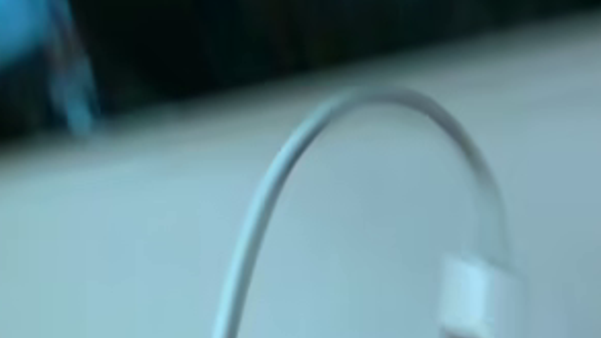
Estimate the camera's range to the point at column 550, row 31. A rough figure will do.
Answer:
approx. 19in
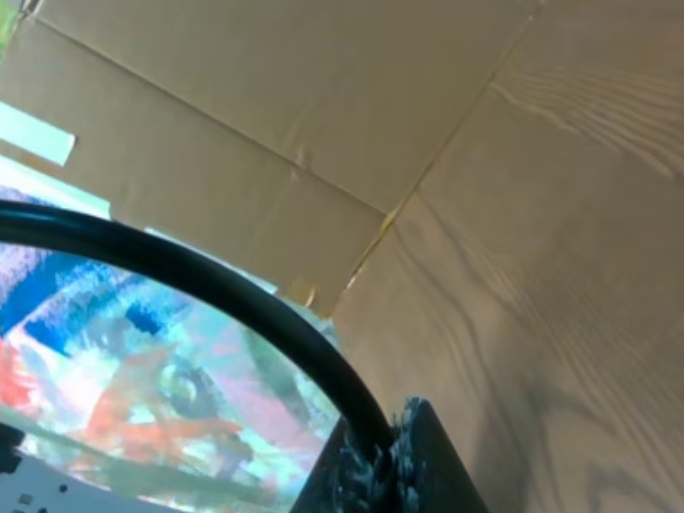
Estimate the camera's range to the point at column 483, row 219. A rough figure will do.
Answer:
approx. 28in
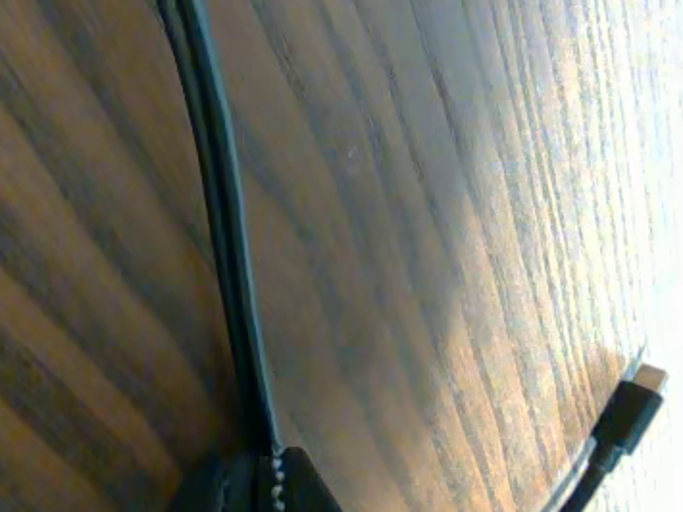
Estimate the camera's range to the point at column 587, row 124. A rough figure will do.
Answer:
approx. 6in
